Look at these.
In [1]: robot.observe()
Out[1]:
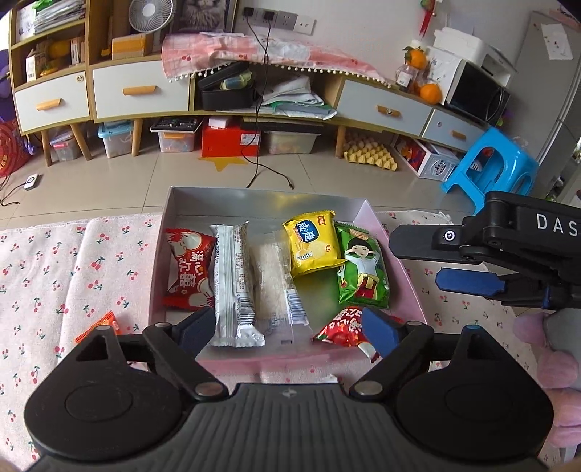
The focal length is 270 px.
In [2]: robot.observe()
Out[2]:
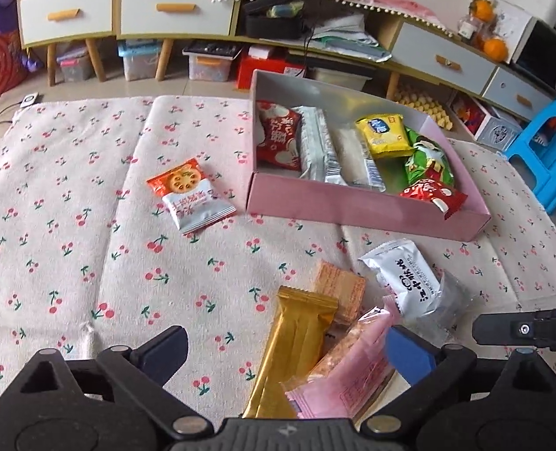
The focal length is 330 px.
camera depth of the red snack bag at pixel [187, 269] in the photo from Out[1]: 9.1 in
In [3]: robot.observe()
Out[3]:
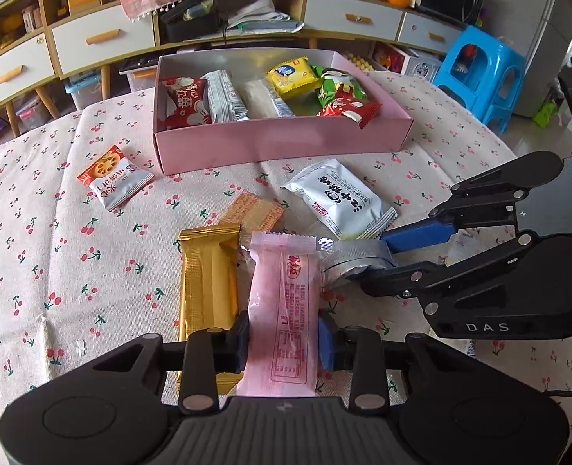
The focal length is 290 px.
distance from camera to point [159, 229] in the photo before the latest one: 9.8 in
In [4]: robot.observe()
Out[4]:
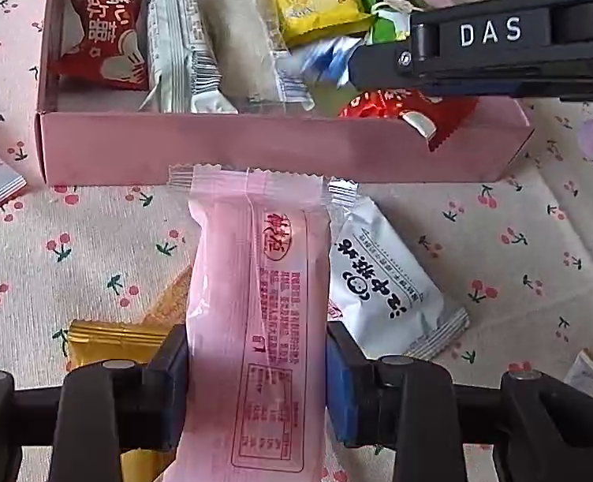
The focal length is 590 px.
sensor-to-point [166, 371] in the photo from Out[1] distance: 2.7 in
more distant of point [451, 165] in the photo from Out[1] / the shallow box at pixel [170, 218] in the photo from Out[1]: point [451, 165] in the photo from Out[1]
